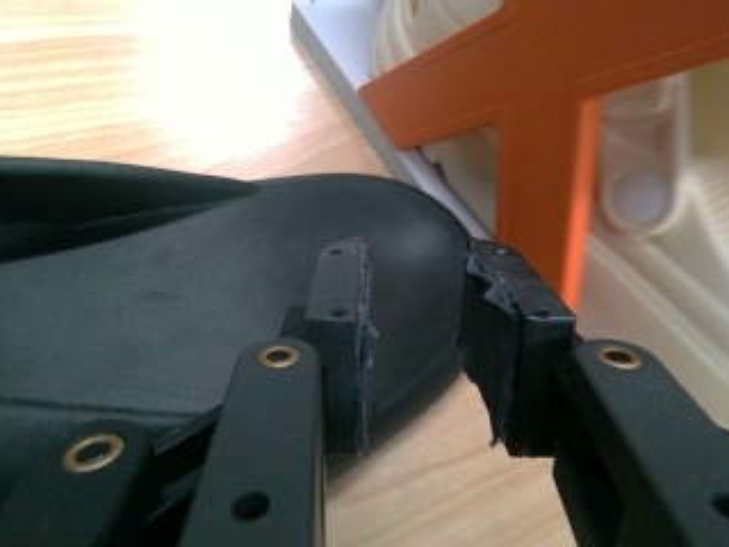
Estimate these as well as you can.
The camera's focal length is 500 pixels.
dist the sole seen at (112, 308) to the spot at pixel (522, 96)?
14.0 cm
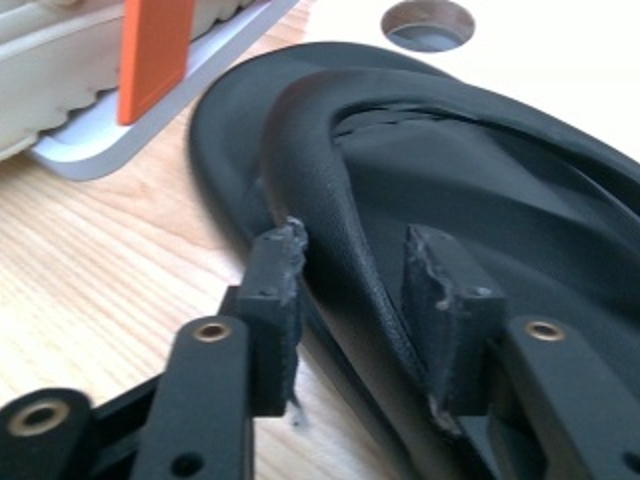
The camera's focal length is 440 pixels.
dist the spot at pixel (515, 113) to the spot at pixel (601, 69)?
8.0 cm
